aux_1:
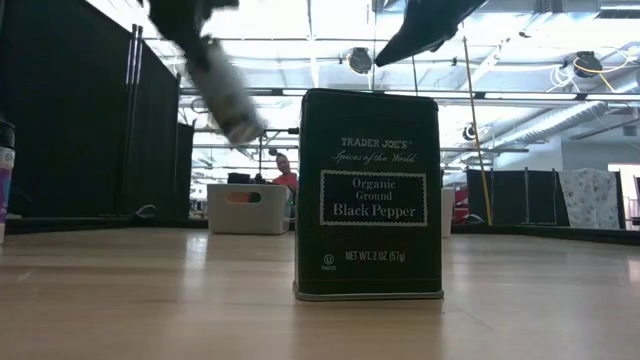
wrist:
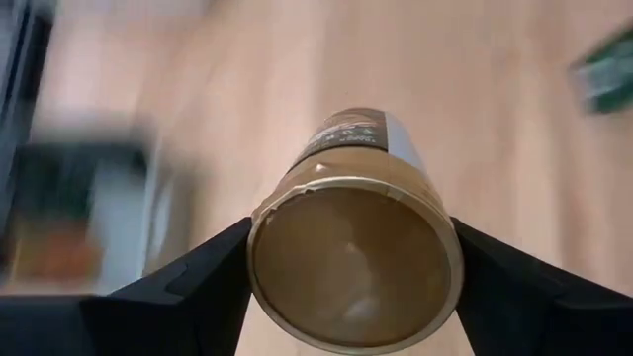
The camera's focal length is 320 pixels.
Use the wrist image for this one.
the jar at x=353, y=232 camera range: 8.8 cm.
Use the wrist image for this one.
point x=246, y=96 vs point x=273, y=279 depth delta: 23.7 cm.
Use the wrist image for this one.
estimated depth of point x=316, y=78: 32.9 cm.
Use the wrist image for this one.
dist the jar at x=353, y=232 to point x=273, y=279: 2.7 cm.
